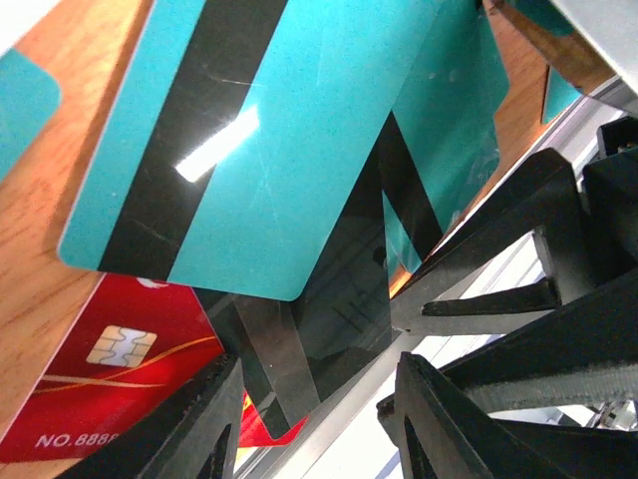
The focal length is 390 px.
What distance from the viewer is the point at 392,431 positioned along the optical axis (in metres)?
0.105

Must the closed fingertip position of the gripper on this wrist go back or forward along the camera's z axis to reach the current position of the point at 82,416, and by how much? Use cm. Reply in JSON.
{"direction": "back", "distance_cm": 1.8}

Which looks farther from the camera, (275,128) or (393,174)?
(393,174)

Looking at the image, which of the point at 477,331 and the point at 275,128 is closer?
the point at 275,128

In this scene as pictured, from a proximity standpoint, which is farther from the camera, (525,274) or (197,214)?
(525,274)

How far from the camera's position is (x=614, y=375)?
0.230ft

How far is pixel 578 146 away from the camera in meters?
0.196

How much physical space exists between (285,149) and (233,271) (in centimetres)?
2.9

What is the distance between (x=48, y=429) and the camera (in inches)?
2.90

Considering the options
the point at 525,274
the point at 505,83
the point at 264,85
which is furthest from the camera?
the point at 525,274

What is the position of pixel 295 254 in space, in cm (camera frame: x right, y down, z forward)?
(-0.5, 0.4, 9.4)

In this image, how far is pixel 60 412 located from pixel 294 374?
6.0 centimetres

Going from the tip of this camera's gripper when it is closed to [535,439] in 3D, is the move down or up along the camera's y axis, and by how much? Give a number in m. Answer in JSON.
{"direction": "down", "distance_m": 0.018}

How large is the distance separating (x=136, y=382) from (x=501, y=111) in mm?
132

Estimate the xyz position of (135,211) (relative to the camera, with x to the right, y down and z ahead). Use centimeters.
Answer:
(-3.1, -0.4, 6.6)

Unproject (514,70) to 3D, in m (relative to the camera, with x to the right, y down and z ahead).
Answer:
(0.064, -0.053, 0.124)

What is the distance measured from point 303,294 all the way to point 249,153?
0.043 meters

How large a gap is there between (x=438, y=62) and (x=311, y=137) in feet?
0.138

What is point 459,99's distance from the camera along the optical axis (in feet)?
0.362

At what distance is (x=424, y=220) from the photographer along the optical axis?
125 millimetres

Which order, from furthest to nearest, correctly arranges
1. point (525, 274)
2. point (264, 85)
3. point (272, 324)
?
point (525, 274) → point (272, 324) → point (264, 85)

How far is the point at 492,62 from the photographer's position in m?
0.113

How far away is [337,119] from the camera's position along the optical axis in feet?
0.279

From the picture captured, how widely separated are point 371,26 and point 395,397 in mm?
89

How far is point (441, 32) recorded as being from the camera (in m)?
0.094

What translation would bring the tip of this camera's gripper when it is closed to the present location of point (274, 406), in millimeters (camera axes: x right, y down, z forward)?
(-13, 17, 20)

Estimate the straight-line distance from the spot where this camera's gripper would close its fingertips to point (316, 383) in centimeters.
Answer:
3.2
